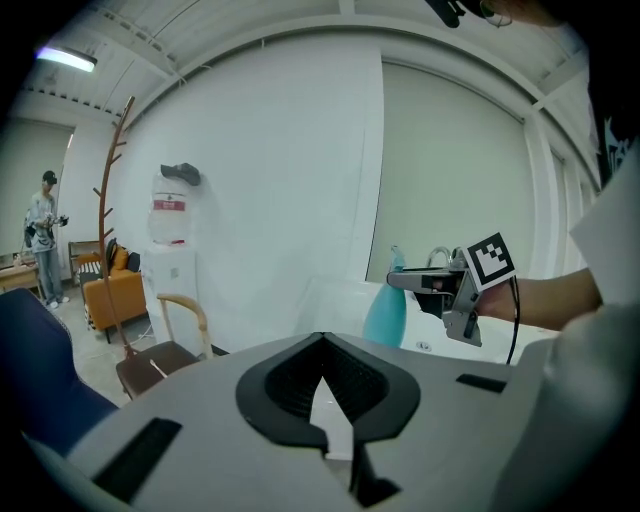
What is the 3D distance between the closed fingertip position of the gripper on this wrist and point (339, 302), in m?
0.516

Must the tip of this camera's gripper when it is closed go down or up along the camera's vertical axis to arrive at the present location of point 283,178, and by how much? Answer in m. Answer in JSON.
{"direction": "up", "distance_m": 0.446}

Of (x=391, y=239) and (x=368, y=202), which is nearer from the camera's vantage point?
(x=368, y=202)

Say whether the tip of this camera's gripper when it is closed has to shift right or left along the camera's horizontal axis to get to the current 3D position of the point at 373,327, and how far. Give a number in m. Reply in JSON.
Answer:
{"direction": "right", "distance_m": 0.089}

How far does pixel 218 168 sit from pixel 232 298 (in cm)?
82.2

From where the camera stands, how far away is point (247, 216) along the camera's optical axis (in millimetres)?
761

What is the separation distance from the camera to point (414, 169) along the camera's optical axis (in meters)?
0.737

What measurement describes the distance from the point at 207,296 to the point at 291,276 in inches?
26.03

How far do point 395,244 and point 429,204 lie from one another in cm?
32.3

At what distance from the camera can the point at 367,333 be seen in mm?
259

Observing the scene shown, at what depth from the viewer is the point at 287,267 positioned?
756 millimetres

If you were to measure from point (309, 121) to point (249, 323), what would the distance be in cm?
121.7

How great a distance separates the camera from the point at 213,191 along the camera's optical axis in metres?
0.782

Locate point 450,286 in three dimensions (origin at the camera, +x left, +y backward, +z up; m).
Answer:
(-0.192, -0.181, -0.046)

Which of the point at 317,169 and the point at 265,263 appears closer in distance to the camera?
the point at 317,169

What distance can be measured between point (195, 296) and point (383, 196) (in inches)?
54.67

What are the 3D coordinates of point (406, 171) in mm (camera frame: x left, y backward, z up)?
(-502, -747, 494)

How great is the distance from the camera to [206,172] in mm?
779

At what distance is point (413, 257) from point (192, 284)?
1.425m

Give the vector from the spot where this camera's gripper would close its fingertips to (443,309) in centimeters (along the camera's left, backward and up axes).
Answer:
(-18.9, -8.6, -3.3)

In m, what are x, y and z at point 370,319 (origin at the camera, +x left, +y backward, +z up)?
(-0.093, -0.262, -0.120)

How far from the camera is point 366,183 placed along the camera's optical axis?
646 mm

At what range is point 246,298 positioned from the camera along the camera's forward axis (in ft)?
2.694

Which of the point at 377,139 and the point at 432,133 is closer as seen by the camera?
the point at 377,139

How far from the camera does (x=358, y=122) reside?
23.94 inches
